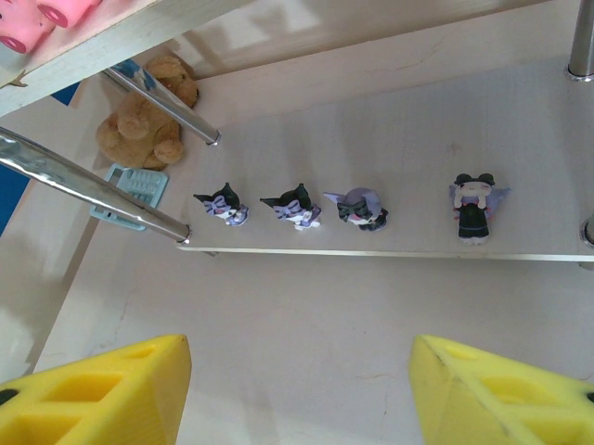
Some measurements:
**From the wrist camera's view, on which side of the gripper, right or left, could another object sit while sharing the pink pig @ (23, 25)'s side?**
Left.

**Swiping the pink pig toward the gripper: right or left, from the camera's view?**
Right.

